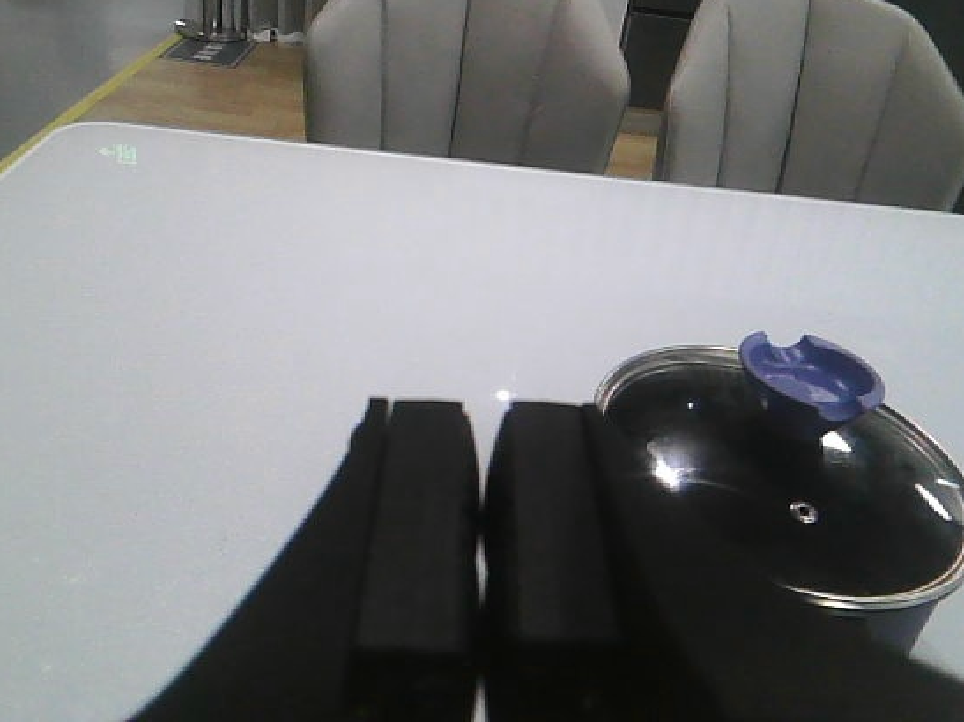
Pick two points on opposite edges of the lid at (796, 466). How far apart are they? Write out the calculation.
Actual span ≈ 16.8 cm
Edge pixels: (646, 354), (955, 585)
Apparent span = √((955 - 646)² + (585 - 354)²) = 386 px
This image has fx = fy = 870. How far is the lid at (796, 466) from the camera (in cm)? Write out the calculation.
Distance from the camera = focal length · actual span / apparent span = 870 · 16.8 / 386 = 37.9 cm
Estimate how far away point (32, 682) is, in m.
0.347
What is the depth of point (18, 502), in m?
0.425
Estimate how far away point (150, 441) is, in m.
0.475
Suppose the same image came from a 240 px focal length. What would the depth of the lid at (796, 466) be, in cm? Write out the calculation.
Distance from the camera = focal length · actual span / apparent span = 240 · 16.8 / 386 = 10.4 cm
